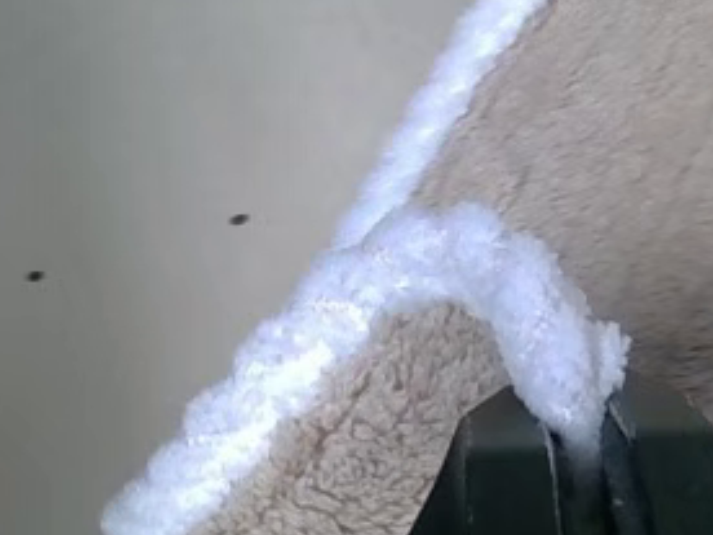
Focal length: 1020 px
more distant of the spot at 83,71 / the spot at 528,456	the spot at 83,71
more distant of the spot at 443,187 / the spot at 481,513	the spot at 443,187
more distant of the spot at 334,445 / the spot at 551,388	the spot at 334,445
